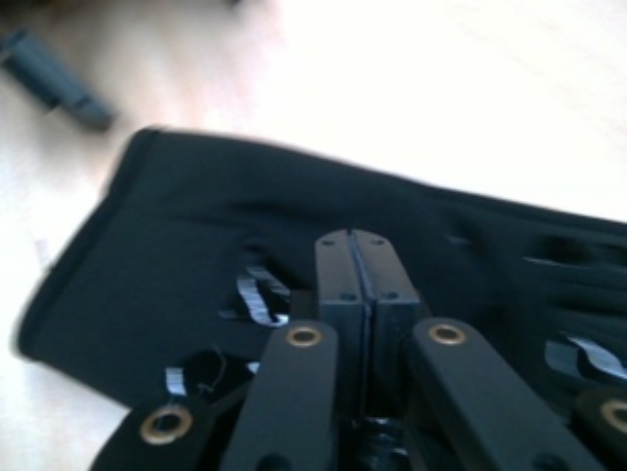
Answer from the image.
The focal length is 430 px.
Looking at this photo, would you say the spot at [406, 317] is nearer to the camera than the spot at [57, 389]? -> Yes.
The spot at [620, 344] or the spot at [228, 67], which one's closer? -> The spot at [620, 344].
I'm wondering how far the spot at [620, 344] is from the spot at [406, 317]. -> About 6.7 cm.
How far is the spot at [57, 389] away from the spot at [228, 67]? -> About 14.5 cm.
